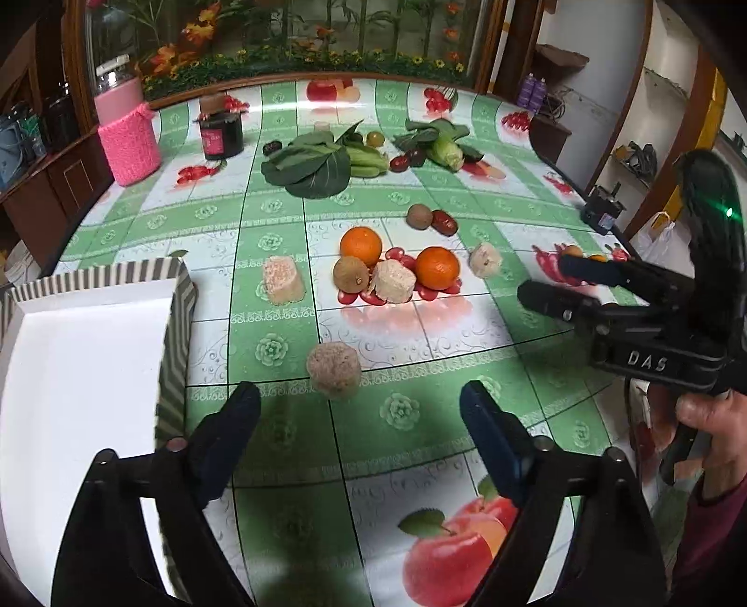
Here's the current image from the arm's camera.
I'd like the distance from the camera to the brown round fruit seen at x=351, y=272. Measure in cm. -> 19 cm
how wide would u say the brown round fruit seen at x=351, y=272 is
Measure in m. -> 0.02 m
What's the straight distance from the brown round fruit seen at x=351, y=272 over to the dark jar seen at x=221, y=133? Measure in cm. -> 27 cm
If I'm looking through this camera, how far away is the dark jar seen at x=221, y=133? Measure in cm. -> 28 cm
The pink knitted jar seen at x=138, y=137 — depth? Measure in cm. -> 24 cm
